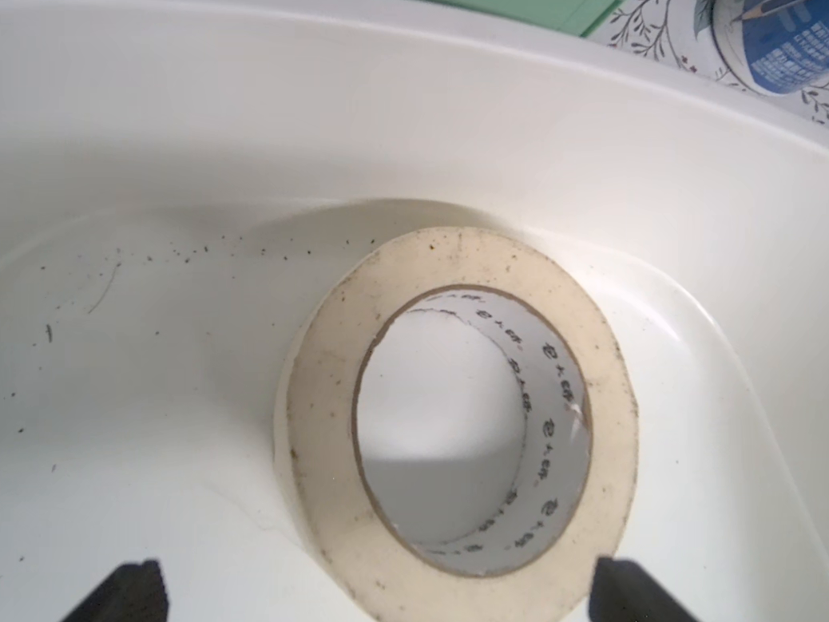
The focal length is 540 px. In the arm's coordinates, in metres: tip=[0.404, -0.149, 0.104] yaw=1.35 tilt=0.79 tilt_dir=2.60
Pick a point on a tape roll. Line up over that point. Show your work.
Tape roll: pixel (475, 592)
Going straight down, the gripper lands at: (312, 539)
Gap right in the picture ≈ 0.048 m
Gap up in the picture ≈ -0.016 m
Picture right, in the arm's axes = (cos(yaw), sin(yaw)) = (cos(1.35), sin(1.35)) = (0.219, 0.976)
Picture up, in the arm's axes = (-sin(yaw), cos(yaw)) = (-0.976, 0.219)
Move = gap right × picture right + gap up × picture up = 0.048 × (0.219, 0.976) + (-0.016) × (-0.976, 0.219) = (0.026, 0.043) m
Goal = tip + move = (0.404, -0.149) + (0.026, 0.043) = (0.430, -0.106) m
Distance to move = √(0.026² + 0.043²) = 0.050 m
Lined up before moving (within 0.02 m)? 0.050 ≥ 0.02, so no
